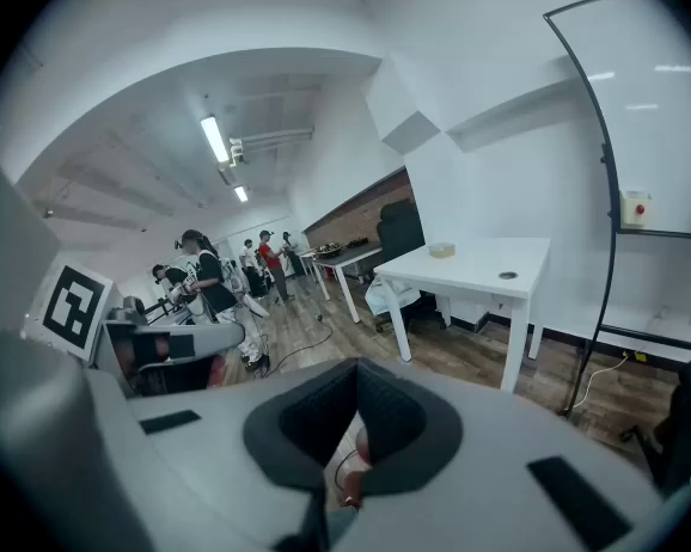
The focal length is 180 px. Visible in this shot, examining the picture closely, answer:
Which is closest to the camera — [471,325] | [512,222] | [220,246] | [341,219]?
[512,222]

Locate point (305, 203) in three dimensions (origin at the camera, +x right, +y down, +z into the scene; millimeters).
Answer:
(-1049, -1864, 4440)

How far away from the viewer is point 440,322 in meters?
1.48

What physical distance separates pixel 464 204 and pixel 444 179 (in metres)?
0.21

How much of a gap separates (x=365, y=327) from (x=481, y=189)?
164.7 cm

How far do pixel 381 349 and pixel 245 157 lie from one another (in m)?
3.80

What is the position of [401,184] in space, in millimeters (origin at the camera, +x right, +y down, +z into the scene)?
(540, -902, 1607)

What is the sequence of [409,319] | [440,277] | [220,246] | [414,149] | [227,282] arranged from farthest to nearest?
[220,246] > [227,282] > [409,319] > [414,149] > [440,277]

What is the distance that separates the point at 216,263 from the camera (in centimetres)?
176.6

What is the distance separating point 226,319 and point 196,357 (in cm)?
212.0

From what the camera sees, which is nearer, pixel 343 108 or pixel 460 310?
pixel 460 310

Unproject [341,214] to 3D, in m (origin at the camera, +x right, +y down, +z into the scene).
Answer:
(-0.081, -1.097, 3.115)

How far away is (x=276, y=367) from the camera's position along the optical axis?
67.64 inches

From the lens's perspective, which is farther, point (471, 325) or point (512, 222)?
point (471, 325)

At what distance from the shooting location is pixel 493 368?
0.86 meters

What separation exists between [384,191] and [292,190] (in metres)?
4.35

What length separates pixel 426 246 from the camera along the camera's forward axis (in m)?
1.18

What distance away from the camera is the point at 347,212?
2.88m

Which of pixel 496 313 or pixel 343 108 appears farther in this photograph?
pixel 343 108

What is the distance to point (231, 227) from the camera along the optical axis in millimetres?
5089

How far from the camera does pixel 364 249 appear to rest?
7.306 ft

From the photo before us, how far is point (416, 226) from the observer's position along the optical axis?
4.913 feet

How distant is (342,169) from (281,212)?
4.04 m
